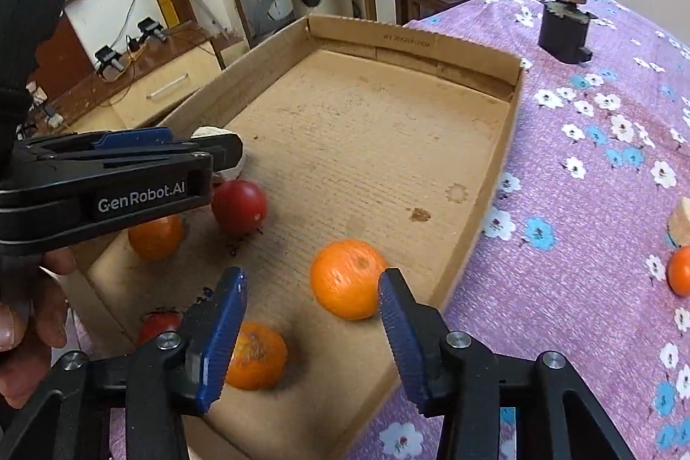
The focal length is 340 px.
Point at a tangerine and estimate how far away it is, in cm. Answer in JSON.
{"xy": [345, 270], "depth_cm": 13.7}
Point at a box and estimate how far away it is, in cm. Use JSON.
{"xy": [376, 133], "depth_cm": 22.8}
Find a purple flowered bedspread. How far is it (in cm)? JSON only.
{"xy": [556, 290], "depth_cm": 14.6}
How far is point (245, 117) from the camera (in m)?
0.266
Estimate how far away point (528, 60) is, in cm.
27.5
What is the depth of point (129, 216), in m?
0.097
